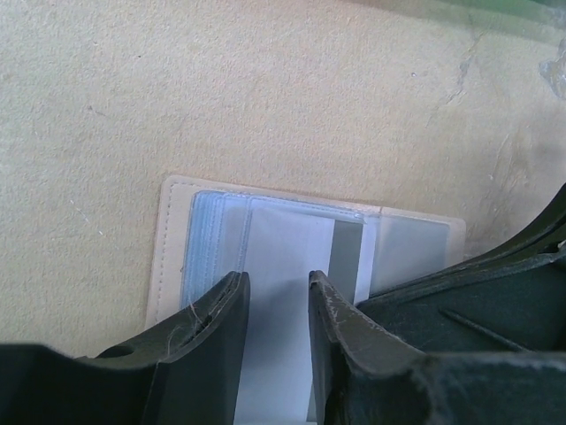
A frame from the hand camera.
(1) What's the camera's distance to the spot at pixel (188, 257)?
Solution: 157 mm.
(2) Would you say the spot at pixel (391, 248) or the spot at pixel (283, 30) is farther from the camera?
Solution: The spot at pixel (391, 248).
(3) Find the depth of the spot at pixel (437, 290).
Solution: 152 mm.
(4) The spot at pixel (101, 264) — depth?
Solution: 145 mm.
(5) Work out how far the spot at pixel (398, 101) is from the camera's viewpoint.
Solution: 192 mm.
